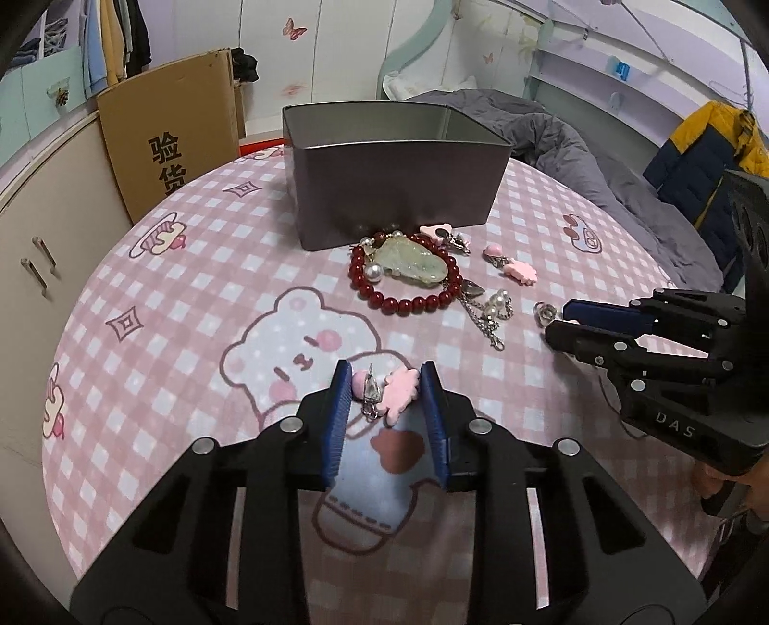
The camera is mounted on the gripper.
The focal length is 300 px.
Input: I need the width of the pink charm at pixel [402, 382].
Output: roughly 1.3 cm
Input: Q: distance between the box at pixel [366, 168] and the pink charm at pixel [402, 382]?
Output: roughly 10.9 cm
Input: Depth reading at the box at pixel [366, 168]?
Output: roughly 14.7 cm
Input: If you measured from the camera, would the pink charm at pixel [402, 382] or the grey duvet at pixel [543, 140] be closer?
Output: the pink charm
